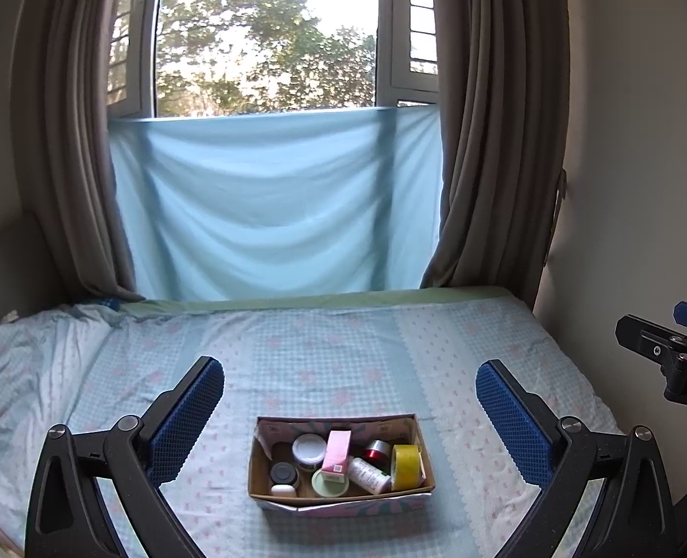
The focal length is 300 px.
The yellow tape roll at (x=406, y=467): less than 750 millimetres from camera? Return a boolean.
True
The pink carton at (x=337, y=451) and the white bottle at (x=368, y=475): distance, in mm?
80 millimetres.
Checking: how far is the cardboard box at (x=342, y=499) from my camera right now, in mm?
411 millimetres.
What's the distance to the surface at (x=586, y=210) from the camera position, in mm?
777 millimetres.
What's the distance from my viewpoint to the white bottle at (x=368, y=475), in mm?
495 millimetres.
Can you tell how far the surface at (x=343, y=177) is from the camera, in mm?
1060 millimetres.
The bed at (x=448, y=357) is it farther from camera than the pink carton at (x=337, y=451)? Return a boolean.
True
I want to know how far the surface at (x=437, y=59) is from the camera. Give it in mm.
725 millimetres.
